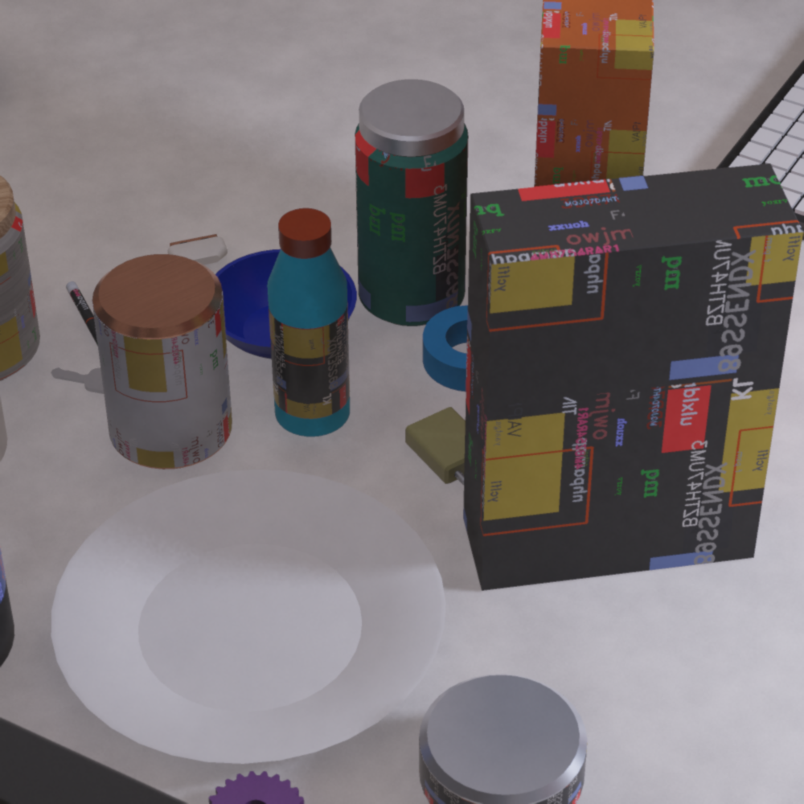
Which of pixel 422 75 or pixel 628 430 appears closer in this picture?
pixel 628 430

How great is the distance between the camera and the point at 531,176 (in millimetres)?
1520

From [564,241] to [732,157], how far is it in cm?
45.6

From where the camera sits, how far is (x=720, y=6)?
167.7cm

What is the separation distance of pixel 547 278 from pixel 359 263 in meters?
0.319

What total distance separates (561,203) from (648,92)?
77 mm

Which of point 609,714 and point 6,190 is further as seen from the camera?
point 6,190

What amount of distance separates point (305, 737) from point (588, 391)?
231 millimetres

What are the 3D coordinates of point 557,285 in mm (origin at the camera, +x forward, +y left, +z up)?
(1093, -77, 58)

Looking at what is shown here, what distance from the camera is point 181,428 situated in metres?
1.283

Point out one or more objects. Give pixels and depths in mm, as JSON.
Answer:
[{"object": "can", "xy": [163, 360], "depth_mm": 1246}, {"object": "plug", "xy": [200, 248], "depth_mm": 1448}]

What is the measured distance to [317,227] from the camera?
124.7 cm

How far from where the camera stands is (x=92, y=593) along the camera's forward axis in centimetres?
121.7

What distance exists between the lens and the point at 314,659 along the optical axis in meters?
1.194

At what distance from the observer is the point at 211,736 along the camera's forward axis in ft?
3.756

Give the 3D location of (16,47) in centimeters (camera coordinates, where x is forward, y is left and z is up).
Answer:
(163.9, 28.5, 26.2)

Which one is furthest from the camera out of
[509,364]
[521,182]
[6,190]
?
[521,182]

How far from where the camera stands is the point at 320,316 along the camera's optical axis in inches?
49.87
